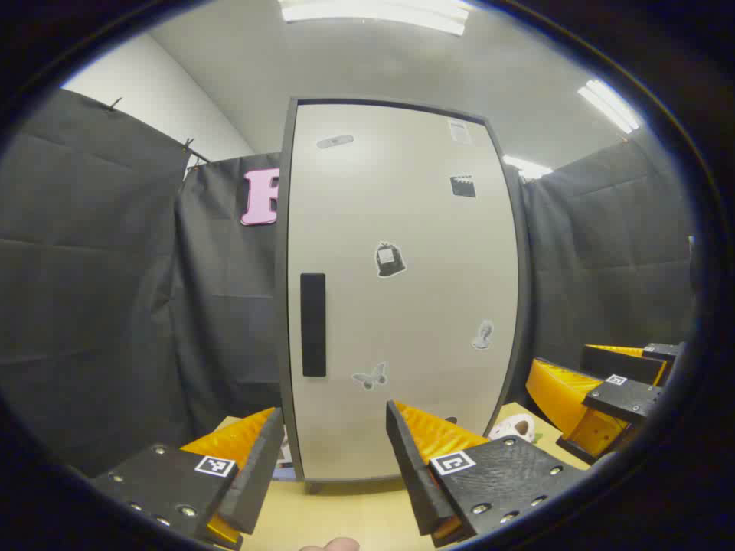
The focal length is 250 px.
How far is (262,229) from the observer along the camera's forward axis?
3.301ft

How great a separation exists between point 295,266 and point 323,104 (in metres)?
0.34

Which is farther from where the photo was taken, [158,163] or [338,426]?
[158,163]

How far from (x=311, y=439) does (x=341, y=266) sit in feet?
1.12

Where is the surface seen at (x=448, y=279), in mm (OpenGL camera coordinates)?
(121, -7, -351)

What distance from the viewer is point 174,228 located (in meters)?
0.89

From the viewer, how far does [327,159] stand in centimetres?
33.2

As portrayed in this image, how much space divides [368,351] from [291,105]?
50.2 centimetres

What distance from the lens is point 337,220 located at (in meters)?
0.33

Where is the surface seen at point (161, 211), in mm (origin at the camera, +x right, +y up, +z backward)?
(-934, 353, -799)

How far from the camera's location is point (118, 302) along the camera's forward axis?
0.53 m

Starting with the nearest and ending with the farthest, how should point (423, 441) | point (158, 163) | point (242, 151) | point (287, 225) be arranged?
point (423, 441)
point (287, 225)
point (158, 163)
point (242, 151)

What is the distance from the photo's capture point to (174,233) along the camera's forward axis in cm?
88.7

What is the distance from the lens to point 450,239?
0.35m

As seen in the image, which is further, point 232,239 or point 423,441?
point 232,239

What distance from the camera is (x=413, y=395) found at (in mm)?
343

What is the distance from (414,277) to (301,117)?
35.9 centimetres
